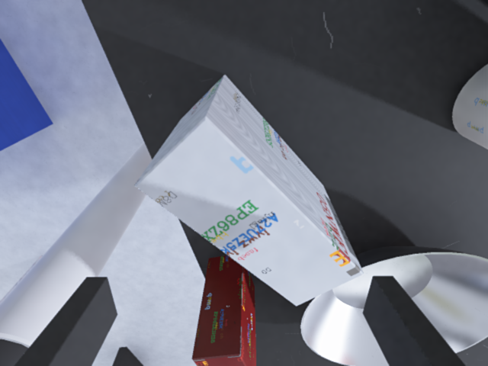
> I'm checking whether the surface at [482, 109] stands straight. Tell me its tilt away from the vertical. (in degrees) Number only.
0
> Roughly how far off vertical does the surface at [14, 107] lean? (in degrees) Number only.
0
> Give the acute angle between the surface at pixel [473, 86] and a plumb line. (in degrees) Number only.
0
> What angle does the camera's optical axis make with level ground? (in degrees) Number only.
58
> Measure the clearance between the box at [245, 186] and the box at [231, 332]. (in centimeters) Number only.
6
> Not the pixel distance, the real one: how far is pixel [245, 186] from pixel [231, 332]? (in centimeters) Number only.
13
